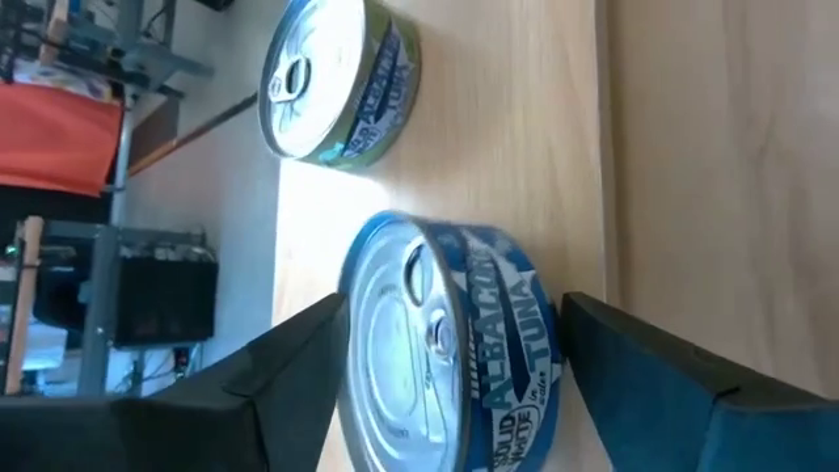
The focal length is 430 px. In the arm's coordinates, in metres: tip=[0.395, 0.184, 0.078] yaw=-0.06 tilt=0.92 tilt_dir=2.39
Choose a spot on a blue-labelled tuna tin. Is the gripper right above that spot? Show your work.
Blue-labelled tuna tin: pixel (459, 354)
Going straight down, the gripper lands at: (461, 314)
Offset right in the image ≈ 0.014 m
Offset up in the image ≈ -0.009 m
Image right, in the arm's axes = (cos(yaw), sin(yaw)) = (cos(-0.06), sin(-0.06)) = (0.998, -0.060)
Image up, in the arm's axes = (-sin(yaw), cos(yaw)) = (0.060, 0.998)
Move = offset right × image right + offset up × image up = 0.014 × (0.998, -0.060) + (-0.009) × (0.060, 0.998) = (0.013, -0.010) m
Target = tip + move = (0.395, 0.184) + (0.013, -0.010) = (0.408, 0.174) m
Length of the move = √(0.013² + (-0.010)²) = 0.016 m
Lined up (within 0.02 m)? 0.016 < 0.02, so yes
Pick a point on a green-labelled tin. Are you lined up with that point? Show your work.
Green-labelled tin: pixel (344, 79)
Going straight down, the gripper lands at: (461, 314)
Offset right in the image ≈ -0.060 m
Offset up in the image ≈ 0.093 m
Image right, in the arm's axes = (cos(yaw), sin(yaw)) = (cos(-0.06), sin(-0.06)) = (0.998, -0.060)
Image up, in the arm's axes = (-sin(yaw), cos(yaw)) = (0.060, 0.998)
Move = offset right × image right + offset up × image up = -0.060 × (0.998, -0.060) + 0.093 × (0.060, 0.998) = (-0.054, 0.096) m
Target = tip + move = (0.395, 0.184) + (-0.054, 0.096) = (0.341, 0.280) m
Length of the move = √((-0.054)² + 0.096²) = 0.110 m
Lined up (within 0.02 m)? 0.110 ≥ 0.02, so no
